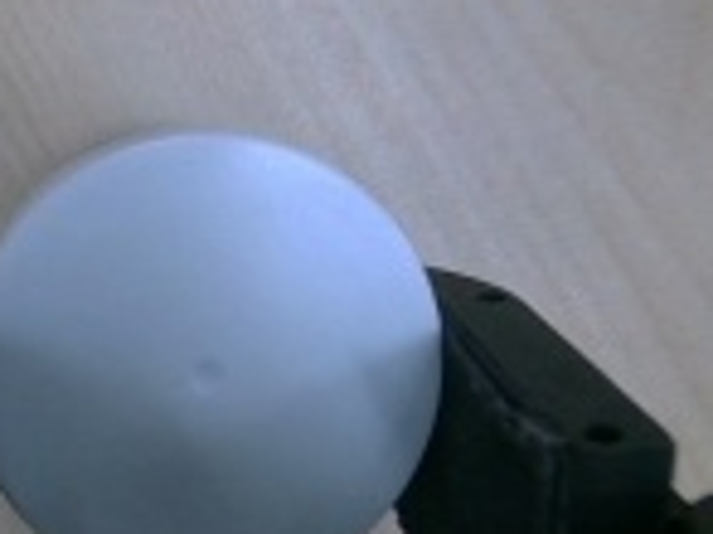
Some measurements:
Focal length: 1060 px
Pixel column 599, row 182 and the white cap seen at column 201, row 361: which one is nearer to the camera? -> white cap seen at column 201, row 361
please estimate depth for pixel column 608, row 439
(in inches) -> 3.1
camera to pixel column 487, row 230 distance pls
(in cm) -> 15.5
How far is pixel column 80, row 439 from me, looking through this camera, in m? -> 0.080
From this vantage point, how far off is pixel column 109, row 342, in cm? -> 7.9
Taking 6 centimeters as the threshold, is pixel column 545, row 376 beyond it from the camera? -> yes
